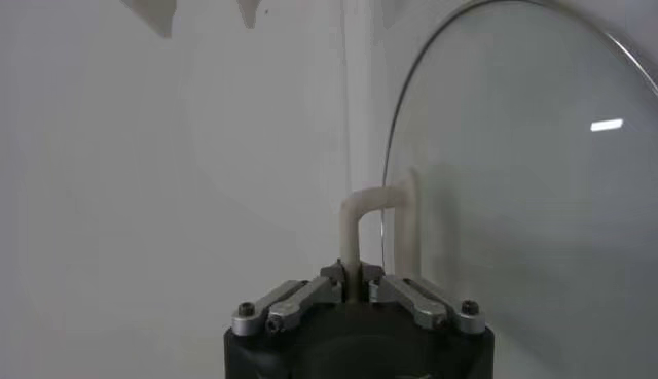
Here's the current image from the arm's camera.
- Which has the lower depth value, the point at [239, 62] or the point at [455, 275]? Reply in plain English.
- From the camera's viewpoint, the closer of the point at [239, 62] and the point at [455, 275] is the point at [455, 275].
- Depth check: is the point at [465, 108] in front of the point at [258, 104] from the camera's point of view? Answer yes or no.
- Yes.
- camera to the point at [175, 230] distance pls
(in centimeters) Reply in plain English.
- From the lens, the point at [175, 230] is about 46 cm away.
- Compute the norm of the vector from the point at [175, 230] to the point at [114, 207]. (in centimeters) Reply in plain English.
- A straight line from the point at [175, 230] to the point at [114, 207] would be 8 cm long.
